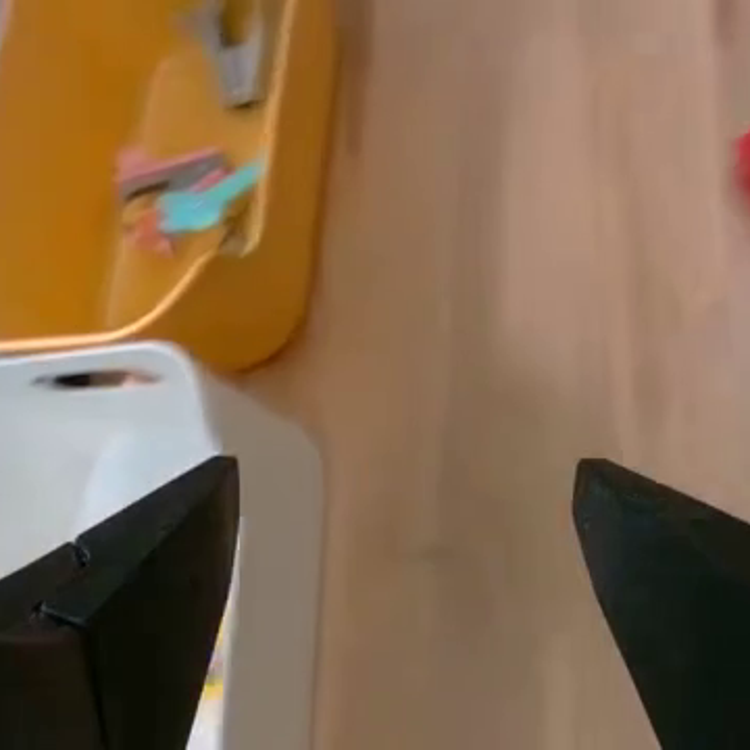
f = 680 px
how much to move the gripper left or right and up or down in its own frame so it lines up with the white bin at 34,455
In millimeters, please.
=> Left: 147 millimeters, then down: 69 millimeters
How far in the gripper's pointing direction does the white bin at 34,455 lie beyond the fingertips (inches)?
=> Approximately 6.1 inches
